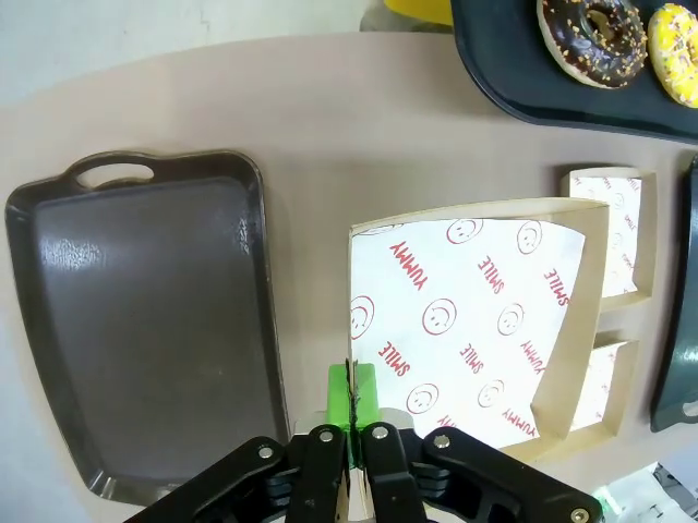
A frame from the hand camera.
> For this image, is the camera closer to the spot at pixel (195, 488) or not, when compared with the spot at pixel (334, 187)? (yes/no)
yes
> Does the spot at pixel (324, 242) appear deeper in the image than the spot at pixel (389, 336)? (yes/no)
yes
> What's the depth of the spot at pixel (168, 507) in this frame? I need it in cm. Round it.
7 cm
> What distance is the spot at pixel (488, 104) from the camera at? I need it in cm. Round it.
33 cm
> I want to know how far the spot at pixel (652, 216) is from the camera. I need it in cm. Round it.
36 cm
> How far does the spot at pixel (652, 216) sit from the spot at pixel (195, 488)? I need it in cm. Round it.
50 cm
